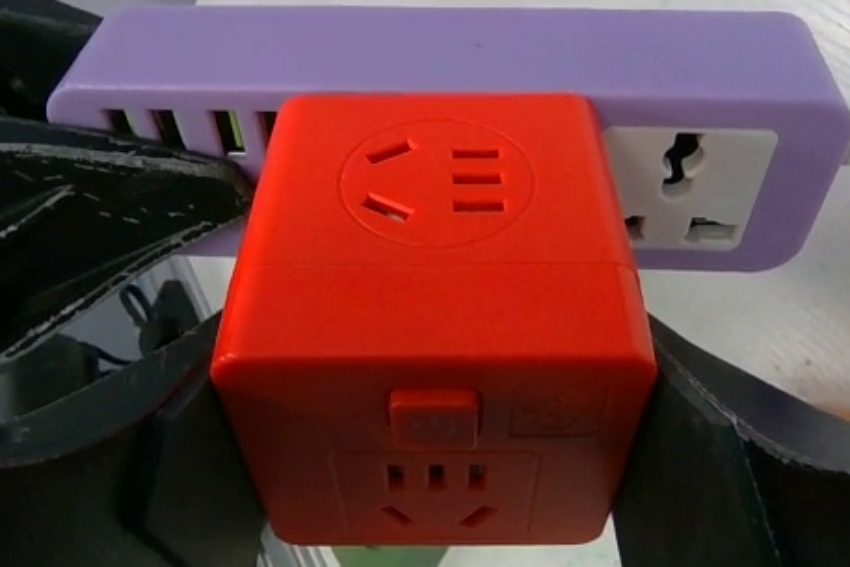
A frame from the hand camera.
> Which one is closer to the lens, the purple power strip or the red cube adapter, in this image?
The red cube adapter
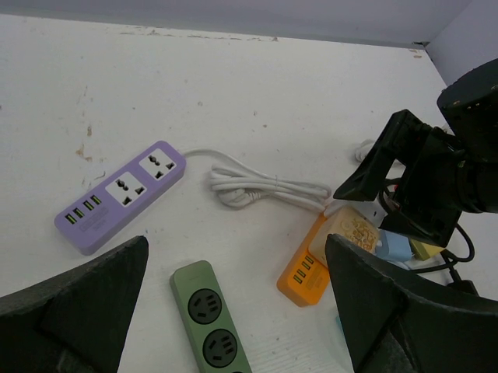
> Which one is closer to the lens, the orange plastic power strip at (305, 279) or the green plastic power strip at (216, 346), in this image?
The green plastic power strip
